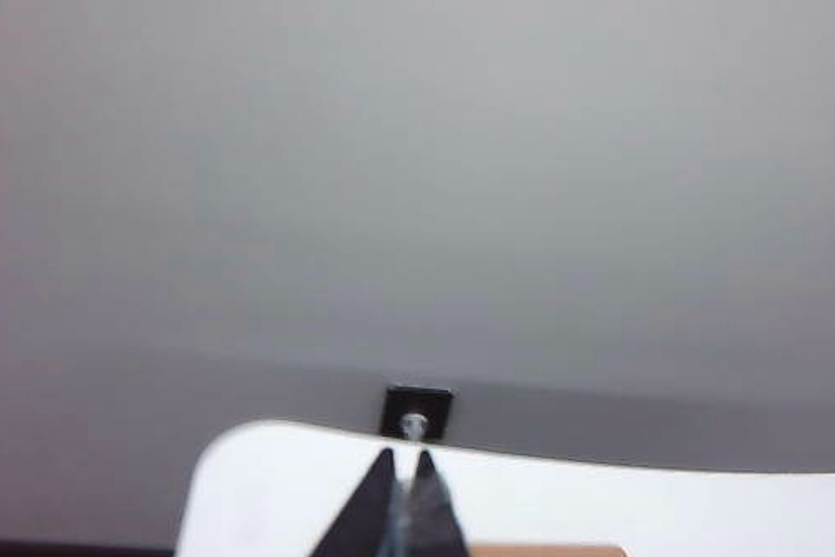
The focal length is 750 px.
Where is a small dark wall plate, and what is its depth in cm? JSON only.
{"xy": [430, 402], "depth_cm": 99.5}
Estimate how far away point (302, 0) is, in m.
0.735
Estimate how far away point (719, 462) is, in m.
1.097
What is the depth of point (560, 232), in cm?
89.0
